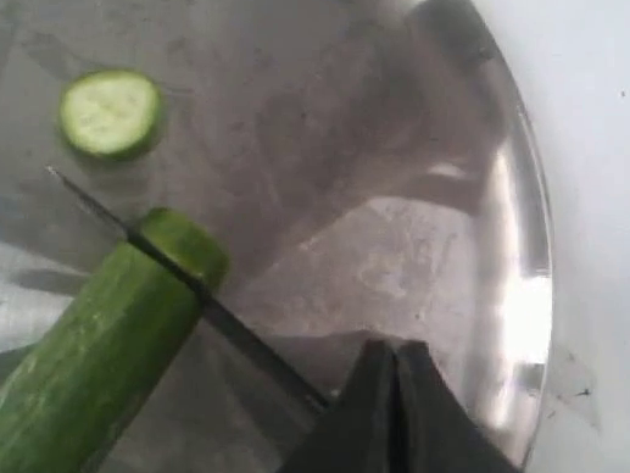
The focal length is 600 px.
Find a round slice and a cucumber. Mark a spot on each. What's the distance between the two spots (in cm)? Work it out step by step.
Round slice: at (113, 111), depth ≈ 14.9 cm
Cucumber: at (96, 355), depth ≈ 13.0 cm
Gap across the image ≈ 5.6 cm
Depth gap = 14.9 - 13.0 = 1.9 cm
Distance = √(gap across the image² + depth gap²) = √(5.6² + 1.9²) = 5.9 cm
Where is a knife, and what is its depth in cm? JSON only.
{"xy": [250, 339], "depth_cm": 17.3}
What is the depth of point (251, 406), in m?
0.173
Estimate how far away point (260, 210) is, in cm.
17.5
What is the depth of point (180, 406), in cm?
16.3
